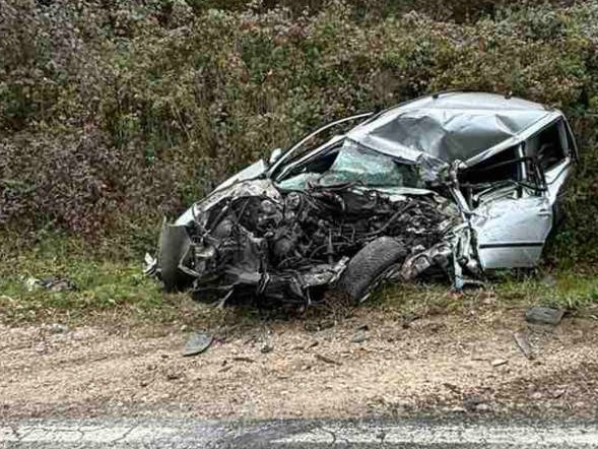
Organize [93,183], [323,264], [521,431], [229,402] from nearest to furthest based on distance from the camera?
[521,431] < [229,402] < [323,264] < [93,183]

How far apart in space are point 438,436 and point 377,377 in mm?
779

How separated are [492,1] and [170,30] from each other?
6.66 meters

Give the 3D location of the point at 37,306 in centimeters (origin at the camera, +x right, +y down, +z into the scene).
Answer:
(-220, 69, 582)

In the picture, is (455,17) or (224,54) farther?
(455,17)

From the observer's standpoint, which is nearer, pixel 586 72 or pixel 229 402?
pixel 229 402

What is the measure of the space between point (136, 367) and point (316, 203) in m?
2.04

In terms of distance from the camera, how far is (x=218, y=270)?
5.07m

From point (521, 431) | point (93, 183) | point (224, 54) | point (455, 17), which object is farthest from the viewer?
point (455, 17)

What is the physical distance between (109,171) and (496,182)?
4637 mm

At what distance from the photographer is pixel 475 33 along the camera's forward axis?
31.1 feet

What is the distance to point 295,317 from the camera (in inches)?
204

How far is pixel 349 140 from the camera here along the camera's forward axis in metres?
6.25

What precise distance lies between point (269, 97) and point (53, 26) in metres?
2.98

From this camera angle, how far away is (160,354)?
470cm

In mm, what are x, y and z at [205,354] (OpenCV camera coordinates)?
(-631, 876, 4657)

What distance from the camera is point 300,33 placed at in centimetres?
980

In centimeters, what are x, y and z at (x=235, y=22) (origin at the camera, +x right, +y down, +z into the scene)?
(-92, -292, 987)

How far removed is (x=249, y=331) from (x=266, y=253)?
0.59 metres

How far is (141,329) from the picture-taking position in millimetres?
5259

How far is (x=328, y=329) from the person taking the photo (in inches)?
194

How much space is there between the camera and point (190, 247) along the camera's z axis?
5567 mm
